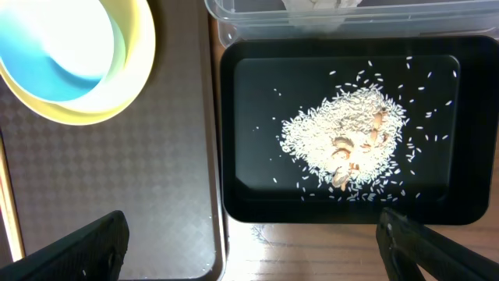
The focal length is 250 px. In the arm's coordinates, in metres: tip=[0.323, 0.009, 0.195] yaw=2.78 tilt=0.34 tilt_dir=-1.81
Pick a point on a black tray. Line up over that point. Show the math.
Black tray: pixel (288, 65)
Spot straight below the gripper: (255, 152)
Gap right in the image ≈ 0.037 m
Gap up in the image ≈ 0.100 m
Image right, in the arm's axes = (cos(yaw), sin(yaw)) = (cos(2.78), sin(2.78)) = (-0.935, 0.354)
Image up, in the arm's axes = (-sin(yaw), cos(yaw)) = (-0.354, -0.935)
Move = gap right · image right + gap up · image up = 0.037 · (-0.935, 0.354) + 0.100 · (-0.354, -0.935) = (-0.070, -0.080) m
Goal = tip + move = (0.323, 0.009) + (-0.070, -0.080) = (0.253, -0.071) m
Length of the move = √((-0.070)² + (-0.080)²) = 0.106 m
Already lined up (within 0.02 m)? 0.106 ≥ 0.02, so no
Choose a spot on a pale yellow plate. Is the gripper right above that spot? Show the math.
Pale yellow plate: pixel (129, 12)
Spot straight below the gripper: (255, 152)
Gap right in the image ≈ -0.141 m
Gap up in the image ≈ 0.157 m
Image right, in the arm's axes = (cos(yaw), sin(yaw)) = (cos(2.78), sin(2.78)) = (-0.935, 0.354)
Image up, in the arm's axes = (-sin(yaw), cos(yaw)) = (-0.354, -0.935)
Move = gap right · image right + gap up · image up = -0.141 · (-0.935, 0.354) + 0.157 · (-0.354, -0.935) = (0.076, -0.197) m
Goal = tip + move = (0.323, 0.009) + (0.076, -0.197) = (0.399, -0.188) m
Length of the move = √(0.076² + (-0.197)²) = 0.211 m
Lined up (within 0.02 m)? 0.211 ≥ 0.02, so no
